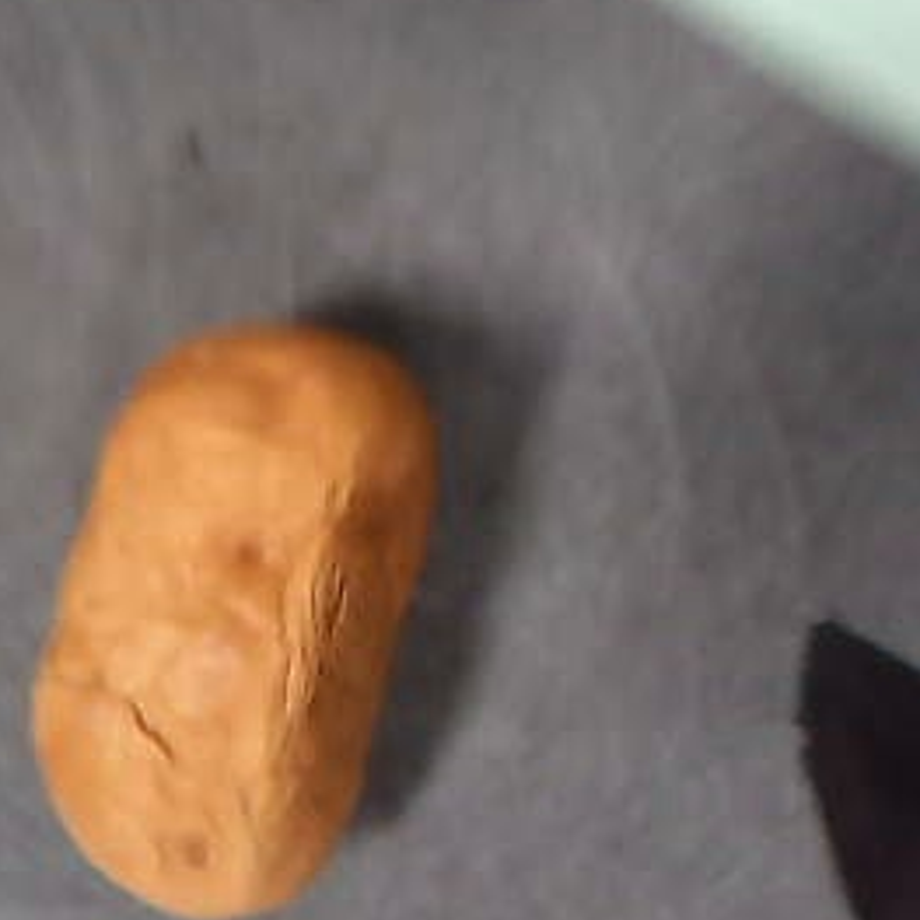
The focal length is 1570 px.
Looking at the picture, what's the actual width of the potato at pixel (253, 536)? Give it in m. About 0.051 m.
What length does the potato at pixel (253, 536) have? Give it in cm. About 8.7 cm.
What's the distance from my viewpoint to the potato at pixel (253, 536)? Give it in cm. About 22.5 cm.
